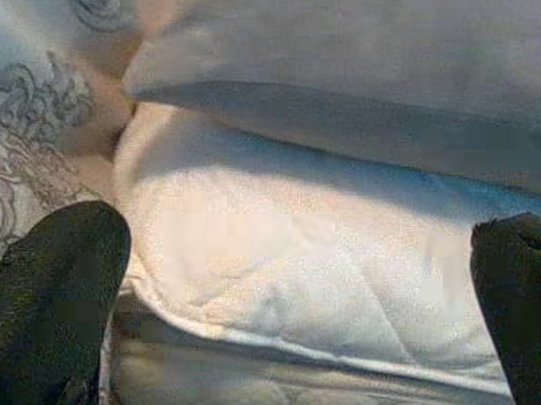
> Work out how far the spot at pixel (347, 41) is from the camera's viewpoint. Measure in meters.
0.315 metres
> Work out how far the spot at pixel (233, 396) is from the camera's viewpoint. Measure in meters.
0.429 metres
> Work out how far the spot at pixel (176, 361) is from the camera's viewpoint. Measure in meters.
0.415 metres
> Work out how far the spot at pixel (178, 284) is from the camera's viewpoint. Measure in meters.
0.378 metres
> Work out how far the spot at pixel (190, 46) is from the camera's viewpoint. Measure in meters.
0.327 metres
> Work out how far the spot at pixel (73, 66) is from the camera's viewpoint. Measure in meters.
0.403 metres
> Find the distance between the spot at pixel (127, 318) and the camera. Measure in meters.
0.408 metres
> If you stretched a string from the spot at pixel (178, 284) straight to the spot at pixel (176, 361), how long would it be in meters?
0.074 metres
